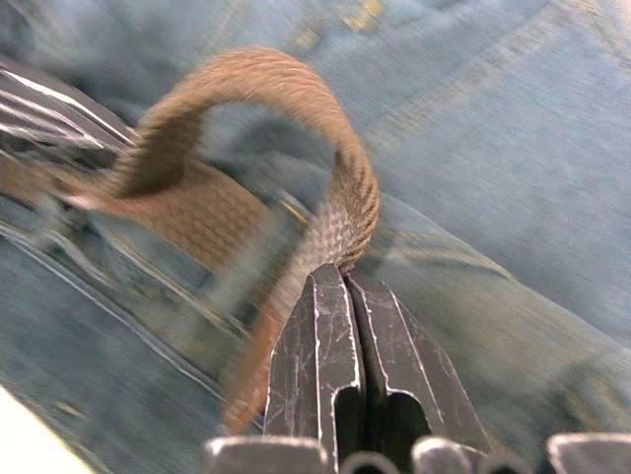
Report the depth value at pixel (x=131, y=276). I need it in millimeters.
139 mm.

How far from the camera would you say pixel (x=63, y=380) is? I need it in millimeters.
It's roughly 135 mm from the lens.

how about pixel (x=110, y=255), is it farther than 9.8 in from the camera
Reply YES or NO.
NO.

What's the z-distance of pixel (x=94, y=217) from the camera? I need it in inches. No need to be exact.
5 in, roughly.

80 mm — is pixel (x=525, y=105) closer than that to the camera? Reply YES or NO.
NO.

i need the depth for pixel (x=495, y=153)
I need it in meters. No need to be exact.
That's 0.18 m.

